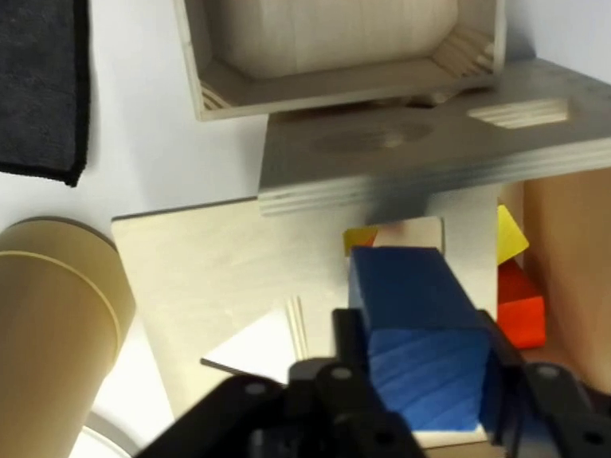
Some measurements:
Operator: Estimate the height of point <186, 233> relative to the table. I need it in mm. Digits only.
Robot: 133
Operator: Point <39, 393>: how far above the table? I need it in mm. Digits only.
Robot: 128
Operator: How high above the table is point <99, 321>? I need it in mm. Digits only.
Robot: 61
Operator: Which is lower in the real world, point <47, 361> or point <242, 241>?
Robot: point <47, 361>
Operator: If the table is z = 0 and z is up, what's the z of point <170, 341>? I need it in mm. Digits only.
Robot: 133
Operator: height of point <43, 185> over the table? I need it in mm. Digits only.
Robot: 0
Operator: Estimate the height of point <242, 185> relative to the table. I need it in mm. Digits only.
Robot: 0
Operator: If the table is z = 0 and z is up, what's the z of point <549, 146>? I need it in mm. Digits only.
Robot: 139
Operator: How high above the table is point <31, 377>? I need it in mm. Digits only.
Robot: 124
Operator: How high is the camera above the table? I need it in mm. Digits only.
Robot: 317
